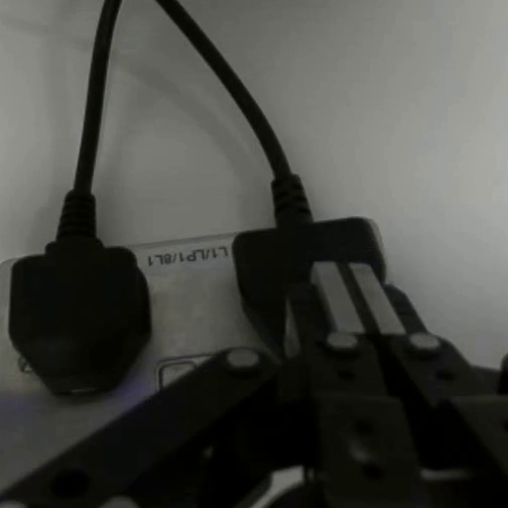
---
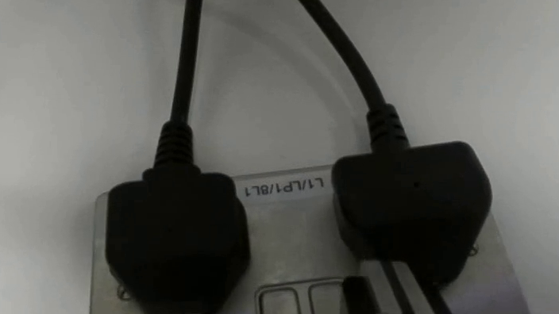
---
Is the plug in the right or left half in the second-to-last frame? left
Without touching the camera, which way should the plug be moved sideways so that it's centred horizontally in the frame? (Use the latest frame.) right
